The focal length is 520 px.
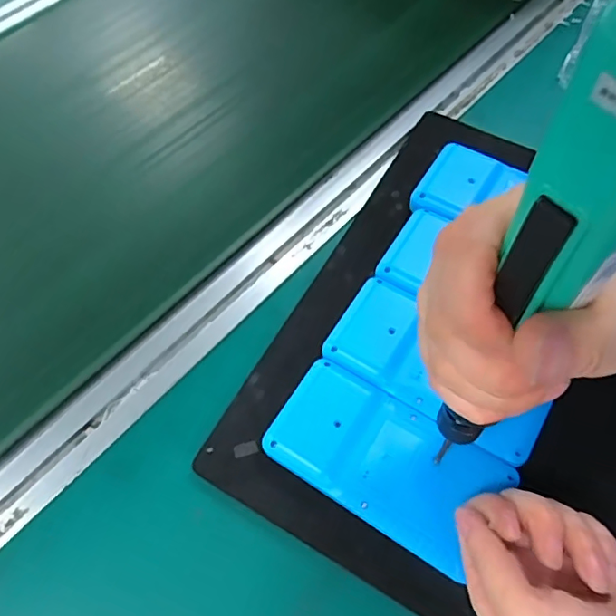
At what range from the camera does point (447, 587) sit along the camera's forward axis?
278 mm

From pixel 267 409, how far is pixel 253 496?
0.05 metres

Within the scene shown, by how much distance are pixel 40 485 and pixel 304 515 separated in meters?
0.17

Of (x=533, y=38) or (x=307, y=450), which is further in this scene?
(x=533, y=38)

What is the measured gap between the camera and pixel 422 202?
1.276ft

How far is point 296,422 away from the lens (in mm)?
313

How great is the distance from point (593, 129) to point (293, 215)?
329 mm

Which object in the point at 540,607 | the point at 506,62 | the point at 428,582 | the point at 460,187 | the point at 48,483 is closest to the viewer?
the point at 540,607

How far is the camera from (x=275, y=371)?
1.132 feet

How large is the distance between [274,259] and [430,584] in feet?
0.82

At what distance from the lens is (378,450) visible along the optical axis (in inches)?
11.97

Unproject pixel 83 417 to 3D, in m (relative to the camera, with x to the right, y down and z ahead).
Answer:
(-0.153, 0.074, 0.357)

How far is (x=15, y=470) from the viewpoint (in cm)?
34.2

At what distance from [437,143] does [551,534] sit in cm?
31.8

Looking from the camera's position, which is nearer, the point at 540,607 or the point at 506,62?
the point at 540,607

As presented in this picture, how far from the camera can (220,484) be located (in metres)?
0.32

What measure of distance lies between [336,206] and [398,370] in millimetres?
165

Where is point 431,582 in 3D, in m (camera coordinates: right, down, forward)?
(0.066, 0.147, 0.281)

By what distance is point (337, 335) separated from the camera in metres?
0.34

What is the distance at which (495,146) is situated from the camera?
44.9 centimetres

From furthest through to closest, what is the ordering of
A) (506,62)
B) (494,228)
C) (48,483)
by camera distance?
(506,62) → (48,483) → (494,228)

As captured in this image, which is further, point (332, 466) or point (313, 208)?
point (313, 208)

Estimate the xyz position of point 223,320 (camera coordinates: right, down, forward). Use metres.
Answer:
(-0.063, 0.009, 0.389)
